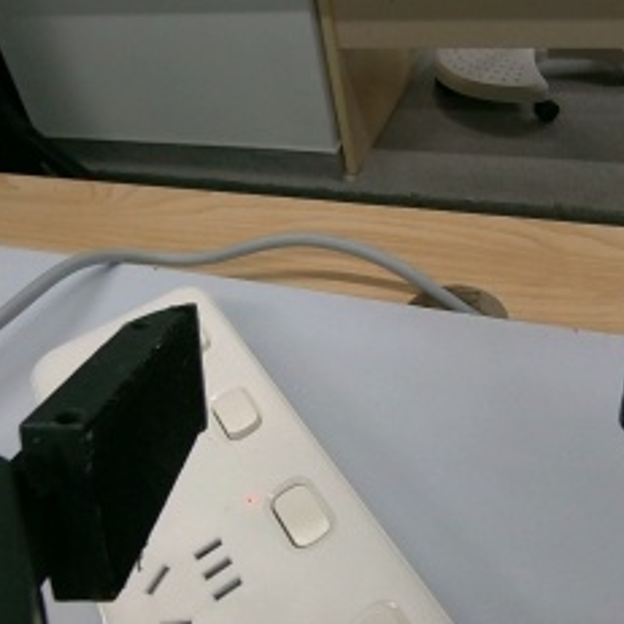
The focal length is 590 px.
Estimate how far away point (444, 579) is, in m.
0.171
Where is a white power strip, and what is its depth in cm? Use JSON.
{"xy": [271, 549], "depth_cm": 15.3}
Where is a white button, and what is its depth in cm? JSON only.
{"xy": [298, 509], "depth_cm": 16.0}
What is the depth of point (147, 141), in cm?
159.5
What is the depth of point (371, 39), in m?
1.288
